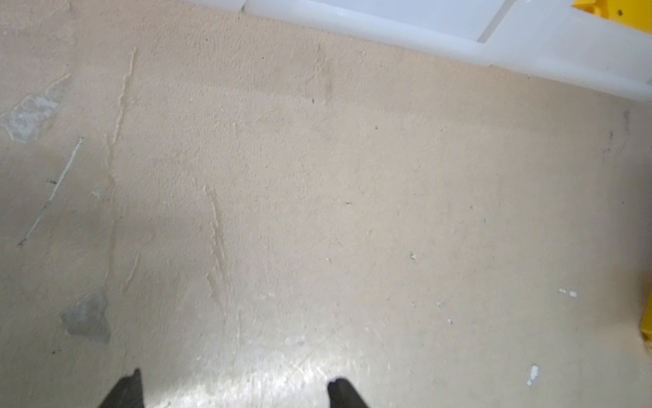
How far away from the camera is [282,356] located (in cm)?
16.3

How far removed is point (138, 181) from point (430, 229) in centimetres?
14.2

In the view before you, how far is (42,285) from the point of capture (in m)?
0.116

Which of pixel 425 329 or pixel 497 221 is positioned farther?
pixel 497 221

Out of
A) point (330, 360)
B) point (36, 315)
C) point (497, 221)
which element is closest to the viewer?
point (36, 315)

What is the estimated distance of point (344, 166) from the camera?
0.602 ft

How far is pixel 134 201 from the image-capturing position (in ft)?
0.436

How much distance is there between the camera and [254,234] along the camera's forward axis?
15.9 centimetres

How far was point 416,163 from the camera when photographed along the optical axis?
0.676 ft

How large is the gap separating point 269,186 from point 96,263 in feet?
0.243

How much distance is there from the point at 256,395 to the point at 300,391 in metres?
0.020

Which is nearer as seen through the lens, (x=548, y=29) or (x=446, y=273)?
(x=548, y=29)

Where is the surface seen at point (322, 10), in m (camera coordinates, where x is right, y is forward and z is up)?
(-0.002, 0.139, 0.066)

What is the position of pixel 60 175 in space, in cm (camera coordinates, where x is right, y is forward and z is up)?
(-9.4, 12.0, 0.9)

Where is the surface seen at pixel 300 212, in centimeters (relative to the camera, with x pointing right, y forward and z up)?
(-1.3, 17.1, -0.3)

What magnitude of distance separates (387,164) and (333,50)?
0.057m

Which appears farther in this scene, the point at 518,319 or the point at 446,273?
the point at 518,319

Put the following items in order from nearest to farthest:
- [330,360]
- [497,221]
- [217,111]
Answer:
[217,111] → [330,360] → [497,221]

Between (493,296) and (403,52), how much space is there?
0.127 m

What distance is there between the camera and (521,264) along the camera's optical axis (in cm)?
24.1

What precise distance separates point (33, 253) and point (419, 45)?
16.6 centimetres

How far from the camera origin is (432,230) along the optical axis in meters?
0.209

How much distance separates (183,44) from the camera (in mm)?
145
